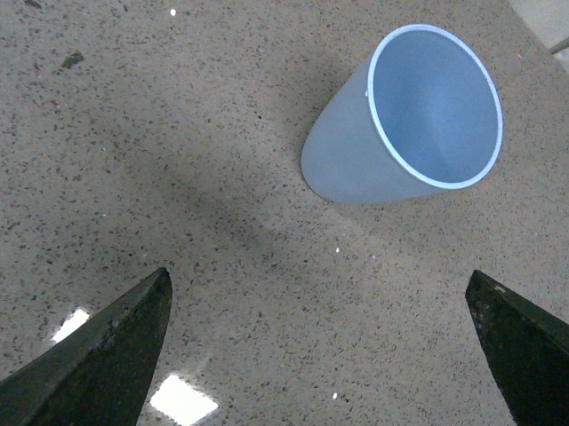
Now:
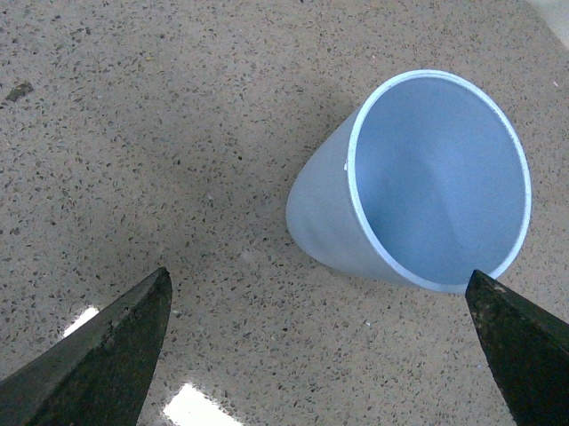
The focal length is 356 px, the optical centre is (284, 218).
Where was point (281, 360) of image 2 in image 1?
[303, 287]
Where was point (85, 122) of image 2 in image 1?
[129, 86]
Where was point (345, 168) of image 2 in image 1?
[366, 94]
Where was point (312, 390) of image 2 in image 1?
[331, 312]
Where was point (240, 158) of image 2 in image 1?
[260, 117]
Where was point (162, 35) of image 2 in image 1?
[188, 12]
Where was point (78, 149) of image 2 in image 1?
[124, 109]
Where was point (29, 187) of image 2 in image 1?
[87, 141]
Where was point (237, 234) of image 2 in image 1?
[262, 181]
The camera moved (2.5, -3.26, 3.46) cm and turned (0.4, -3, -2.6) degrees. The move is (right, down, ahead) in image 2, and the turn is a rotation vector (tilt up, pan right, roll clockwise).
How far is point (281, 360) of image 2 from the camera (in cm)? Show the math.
Match in image 1: (303, 287)
Lens distortion: small
With the camera's turn undone = (303, 287) rotated by (-0.4, 3, 2.6) degrees = (319, 291)
Disparity in y = 291 − 360 = -69 px
Pixels from centre = 291 − 218 = 73 px
Depth = (focal length × move down − pixels from centre × move ahead) ÷ disparity = (356 × (-3.26) − 73 × 3.46) ÷ (-69) = (-1160.56 − 252.58) ÷ (-69) = -1413.14 ÷ (-69) = 20.5 cm
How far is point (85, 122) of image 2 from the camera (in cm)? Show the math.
Match in image 1: (129, 86)
Lens distortion: small
With the camera's turn undone = (129, 86) rotated by (-0.4, 3, 2.6) degrees = (157, 85)
Disparity in x = 157 − 85 = 72 px
Pixels from centre = 157 − 284 = -127 px
Depth = (focal length × move right − pixels from centre × move ahead) ÷ disparity = (356 × 2.5 − (-127) × 3.46) ÷ 72 = (890 − (-439.42)) ÷ 72 = 1329.42 ÷ 72 = 18.5 cm
